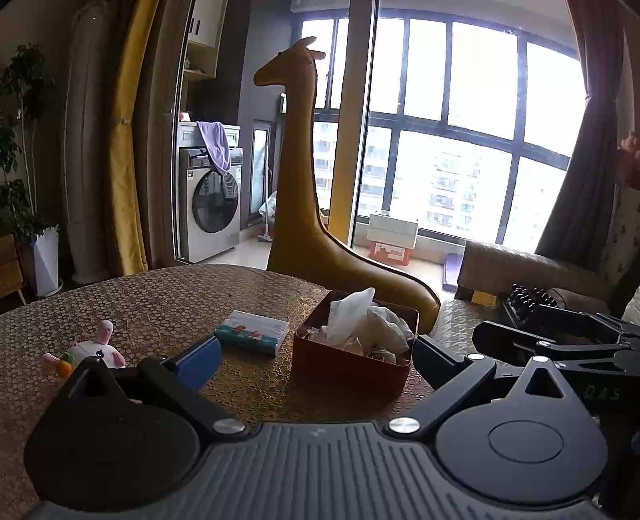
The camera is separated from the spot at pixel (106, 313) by 51 cm.
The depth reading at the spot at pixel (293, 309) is 63 cm.
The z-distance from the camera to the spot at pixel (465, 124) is 210 cm.
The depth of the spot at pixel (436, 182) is 239 cm.
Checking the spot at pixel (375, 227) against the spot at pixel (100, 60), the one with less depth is the spot at pixel (100, 60).
